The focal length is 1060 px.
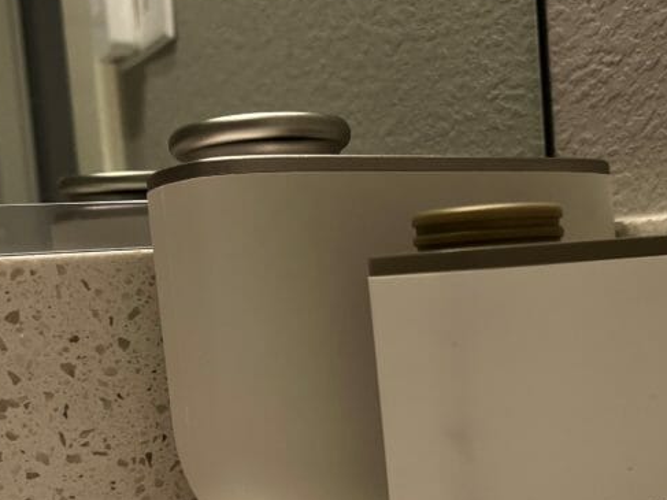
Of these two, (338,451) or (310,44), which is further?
(310,44)

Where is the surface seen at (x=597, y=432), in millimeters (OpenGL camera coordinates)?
(88, -60, -344)

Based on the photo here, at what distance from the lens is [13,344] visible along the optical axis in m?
0.47

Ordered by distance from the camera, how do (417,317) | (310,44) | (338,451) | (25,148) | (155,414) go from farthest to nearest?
1. (310,44)
2. (25,148)
3. (155,414)
4. (338,451)
5. (417,317)

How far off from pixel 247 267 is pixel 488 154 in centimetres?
28

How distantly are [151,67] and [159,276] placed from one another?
41cm

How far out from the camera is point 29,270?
48 centimetres

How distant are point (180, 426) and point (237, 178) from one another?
108mm

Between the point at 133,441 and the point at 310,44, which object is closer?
the point at 133,441

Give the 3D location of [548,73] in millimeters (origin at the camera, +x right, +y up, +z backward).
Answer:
(121, 99, -598)

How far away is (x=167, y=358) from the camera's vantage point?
1.49 feet

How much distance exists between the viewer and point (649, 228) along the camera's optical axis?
1.68ft

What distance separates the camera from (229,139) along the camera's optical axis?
1.66ft

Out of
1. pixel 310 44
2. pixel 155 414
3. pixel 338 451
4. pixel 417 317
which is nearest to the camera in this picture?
pixel 417 317

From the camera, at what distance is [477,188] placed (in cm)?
46

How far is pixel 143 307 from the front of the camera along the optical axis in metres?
0.50

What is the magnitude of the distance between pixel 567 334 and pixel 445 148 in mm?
358

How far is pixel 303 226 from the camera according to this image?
0.42 m

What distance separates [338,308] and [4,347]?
0.49 feet

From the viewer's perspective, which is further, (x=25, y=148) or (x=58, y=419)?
(x=25, y=148)

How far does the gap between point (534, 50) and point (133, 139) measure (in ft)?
0.92

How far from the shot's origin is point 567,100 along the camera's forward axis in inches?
22.9

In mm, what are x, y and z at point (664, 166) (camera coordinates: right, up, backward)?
(161, 41, -510)
